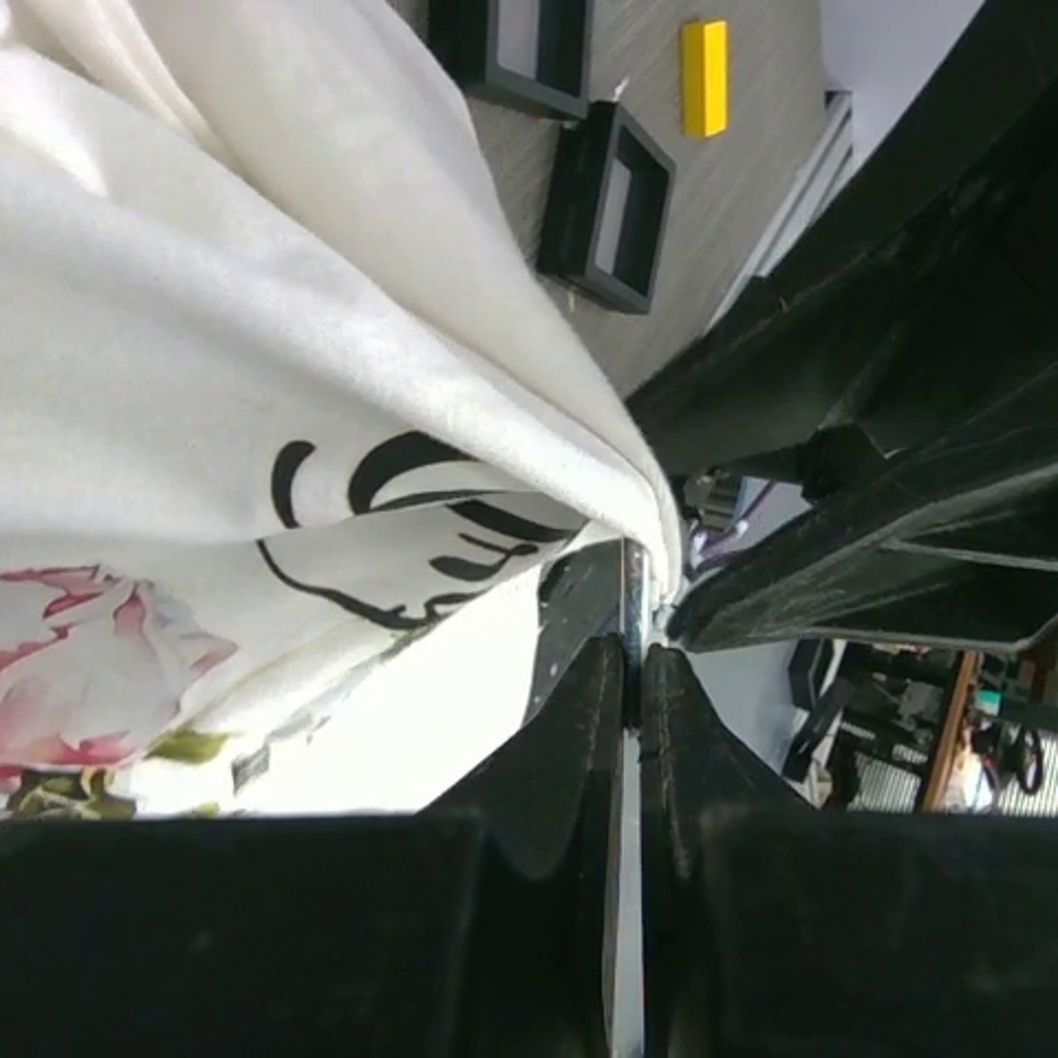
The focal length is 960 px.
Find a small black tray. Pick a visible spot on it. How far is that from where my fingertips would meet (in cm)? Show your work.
Where the fingertips would meet: at (621, 649), depth ≈ 14.9 cm
Small black tray: at (580, 236), depth ≈ 37.2 cm
Forward = object depth - fingertip depth = 37.2 - 14.9 = 22.3 cm
Right of the fingertips ≈ -2.1 cm
Down from the fingertips ≈ -13.4 cm
Distance = sqrt(forward^2 + right^2 + down^2) = sqrt(22.3^2 + (-2.1)^2 + (-13.4)^2) = 26.1 cm
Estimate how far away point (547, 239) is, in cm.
37.7
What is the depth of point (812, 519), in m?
0.152
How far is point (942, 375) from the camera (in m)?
0.195
